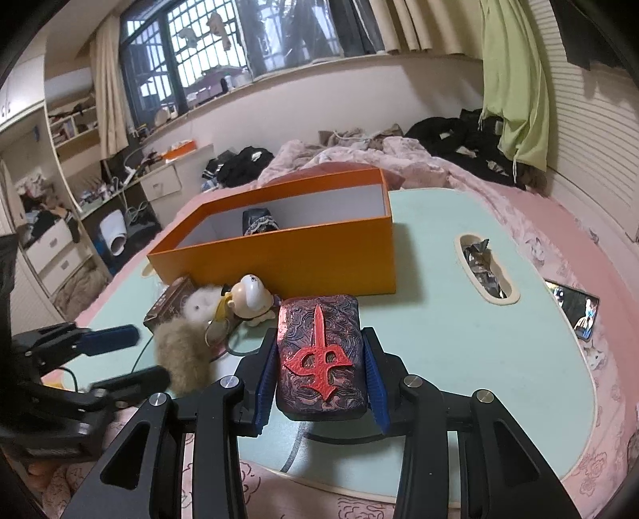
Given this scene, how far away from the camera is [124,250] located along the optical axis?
1.330 metres

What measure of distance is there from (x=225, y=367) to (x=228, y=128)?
1.634 metres

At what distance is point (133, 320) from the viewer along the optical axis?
0.793 ft

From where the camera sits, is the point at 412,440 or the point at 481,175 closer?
the point at 412,440

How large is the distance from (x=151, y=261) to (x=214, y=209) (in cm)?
12.4

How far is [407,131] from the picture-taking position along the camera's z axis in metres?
1.137

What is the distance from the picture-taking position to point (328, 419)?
8.7cm

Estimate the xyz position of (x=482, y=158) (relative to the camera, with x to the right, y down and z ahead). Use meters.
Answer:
(0.781, -0.547, 0.910)

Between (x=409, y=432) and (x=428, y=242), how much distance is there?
20.6 cm

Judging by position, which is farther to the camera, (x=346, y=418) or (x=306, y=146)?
(x=306, y=146)

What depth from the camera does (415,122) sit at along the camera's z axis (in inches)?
43.96

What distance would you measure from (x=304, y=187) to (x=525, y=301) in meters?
0.254

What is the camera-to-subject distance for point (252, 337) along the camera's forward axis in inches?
7.27

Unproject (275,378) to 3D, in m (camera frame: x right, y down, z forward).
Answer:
(-0.018, 0.043, 0.091)

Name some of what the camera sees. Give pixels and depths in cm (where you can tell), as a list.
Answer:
- mint-green desk (459,319): 15.3 cm
- pink bed cover (538,207)
- small cream figurine (250,295): 17.3 cm
- open orange box (319,255): 17.6 cm
- dark embossed case (321,353): 9.5 cm
- phone (575,313)

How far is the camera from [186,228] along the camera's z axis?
274 mm

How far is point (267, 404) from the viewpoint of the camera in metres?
0.077

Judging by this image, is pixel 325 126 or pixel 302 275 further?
pixel 325 126
